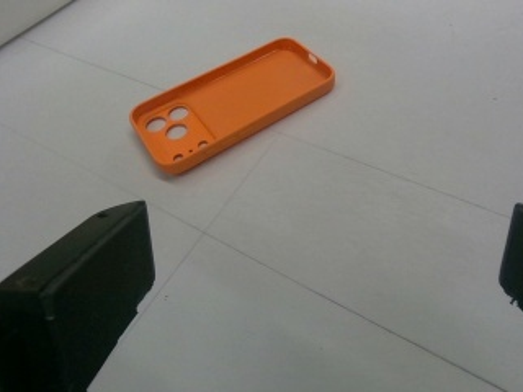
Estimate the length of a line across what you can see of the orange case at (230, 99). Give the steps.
True span ≈ 15.6 cm
Opposite edges: (146, 146), (312, 55)
Span in pixels = √((312 − 146)² + (146 − 55)²) = 189 px
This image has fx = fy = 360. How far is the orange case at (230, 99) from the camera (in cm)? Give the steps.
Depth = focal length × true span / span in pixels = 360 × 15.6 / 189 = 29.7 cm
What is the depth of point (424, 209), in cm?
21.7
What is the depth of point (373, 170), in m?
0.236
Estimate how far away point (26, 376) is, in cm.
5.9
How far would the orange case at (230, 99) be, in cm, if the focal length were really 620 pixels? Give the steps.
Depth = focal length × true span / span in pixels = 620 × 15.6 / 189 = 51.2 cm
